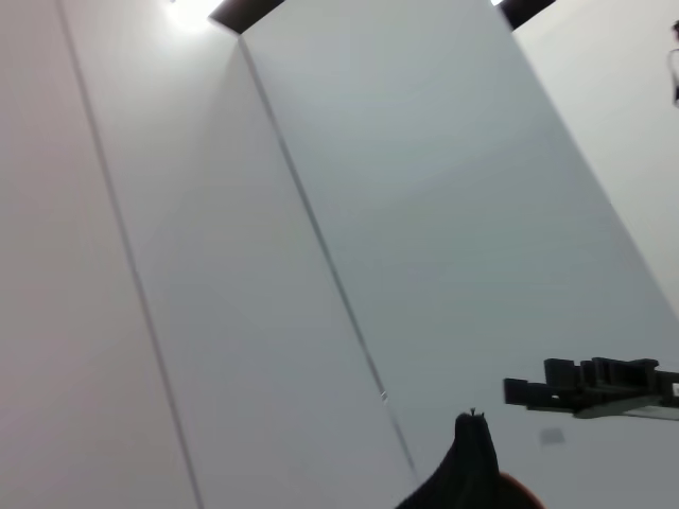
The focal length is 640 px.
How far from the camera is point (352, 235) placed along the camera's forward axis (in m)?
1.051

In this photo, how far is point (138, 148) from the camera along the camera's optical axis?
79.8 centimetres

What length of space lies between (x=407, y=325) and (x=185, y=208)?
0.381 m

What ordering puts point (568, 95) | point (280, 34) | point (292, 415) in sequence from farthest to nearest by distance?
point (568, 95)
point (280, 34)
point (292, 415)

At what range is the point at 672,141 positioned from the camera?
87.54 inches

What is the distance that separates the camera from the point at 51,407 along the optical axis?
54.2cm

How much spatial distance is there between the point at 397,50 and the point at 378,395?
1.797ft

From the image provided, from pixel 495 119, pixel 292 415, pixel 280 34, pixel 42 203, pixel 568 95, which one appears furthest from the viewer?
pixel 568 95

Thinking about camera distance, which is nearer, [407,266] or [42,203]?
[42,203]

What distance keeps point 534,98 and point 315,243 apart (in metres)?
0.400

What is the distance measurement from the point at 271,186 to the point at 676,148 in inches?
68.79

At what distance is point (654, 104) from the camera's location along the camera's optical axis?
2278mm

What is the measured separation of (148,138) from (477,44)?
51.3cm

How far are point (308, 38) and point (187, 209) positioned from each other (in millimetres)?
456

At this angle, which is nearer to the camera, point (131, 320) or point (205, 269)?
point (131, 320)

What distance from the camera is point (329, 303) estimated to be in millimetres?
1001

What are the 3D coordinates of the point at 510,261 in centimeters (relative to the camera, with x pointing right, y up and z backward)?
(25.5, -0.6, -92.8)

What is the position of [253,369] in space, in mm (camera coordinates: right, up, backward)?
(-95, -135, -778)

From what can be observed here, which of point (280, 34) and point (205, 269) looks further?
point (280, 34)

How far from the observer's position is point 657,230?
2.194m

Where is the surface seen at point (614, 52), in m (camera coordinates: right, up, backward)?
(1.037, 0.755, -2.399)

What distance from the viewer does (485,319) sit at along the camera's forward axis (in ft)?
3.059

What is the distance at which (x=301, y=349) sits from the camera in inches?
34.68
